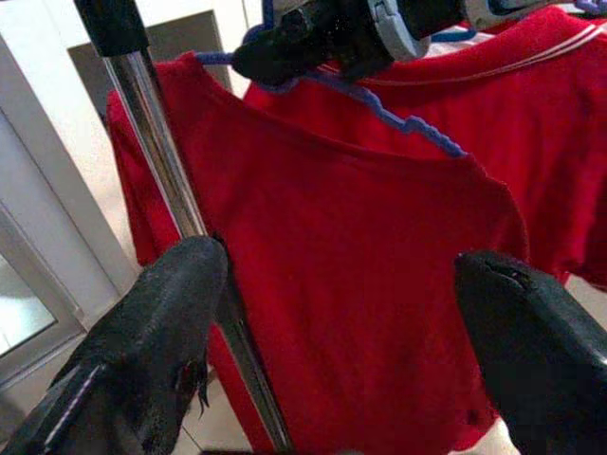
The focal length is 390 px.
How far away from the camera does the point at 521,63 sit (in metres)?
0.309

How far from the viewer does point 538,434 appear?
0.069m

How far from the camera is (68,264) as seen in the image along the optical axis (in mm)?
943

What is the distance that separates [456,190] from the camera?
26.3 centimetres

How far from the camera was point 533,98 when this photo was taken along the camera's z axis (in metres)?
0.323

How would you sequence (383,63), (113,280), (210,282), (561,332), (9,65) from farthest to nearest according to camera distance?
(113,280) → (9,65) → (383,63) → (210,282) → (561,332)

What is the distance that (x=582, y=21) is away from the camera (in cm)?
30.1

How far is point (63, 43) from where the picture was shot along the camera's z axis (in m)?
0.459

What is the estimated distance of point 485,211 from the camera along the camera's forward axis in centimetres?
26.1

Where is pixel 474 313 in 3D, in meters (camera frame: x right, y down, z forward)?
(0.039, 0.019, 0.090)

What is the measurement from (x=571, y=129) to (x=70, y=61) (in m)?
0.559

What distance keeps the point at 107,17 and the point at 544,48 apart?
319 mm

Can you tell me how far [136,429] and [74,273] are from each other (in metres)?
1.061

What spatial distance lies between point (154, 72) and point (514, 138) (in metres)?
0.313

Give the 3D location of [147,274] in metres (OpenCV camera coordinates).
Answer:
(-0.032, 0.008, 0.076)

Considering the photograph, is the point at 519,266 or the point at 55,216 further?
the point at 55,216

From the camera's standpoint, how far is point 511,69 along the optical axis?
311 mm

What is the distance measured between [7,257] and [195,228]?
3.118 feet

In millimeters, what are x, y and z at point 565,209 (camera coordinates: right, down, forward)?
(253, -22, 377)

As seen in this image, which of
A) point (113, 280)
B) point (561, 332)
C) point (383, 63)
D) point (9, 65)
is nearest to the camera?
point (561, 332)

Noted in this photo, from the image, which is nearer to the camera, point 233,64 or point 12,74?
point 233,64

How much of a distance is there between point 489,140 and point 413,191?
0.123 m

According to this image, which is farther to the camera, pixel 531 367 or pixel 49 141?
pixel 49 141
